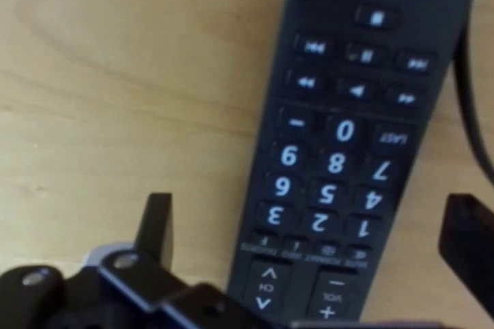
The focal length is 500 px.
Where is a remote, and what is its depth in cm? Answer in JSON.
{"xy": [340, 147], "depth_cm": 15.1}
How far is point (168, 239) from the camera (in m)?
0.139
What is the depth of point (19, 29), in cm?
16.5
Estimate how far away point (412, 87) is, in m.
0.142
